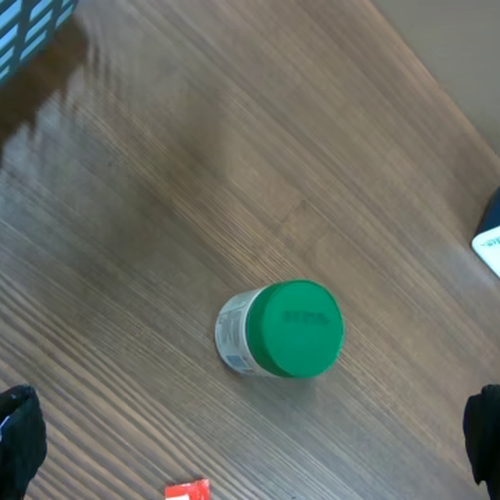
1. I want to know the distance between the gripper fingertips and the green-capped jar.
I estimate 7.9 inches.
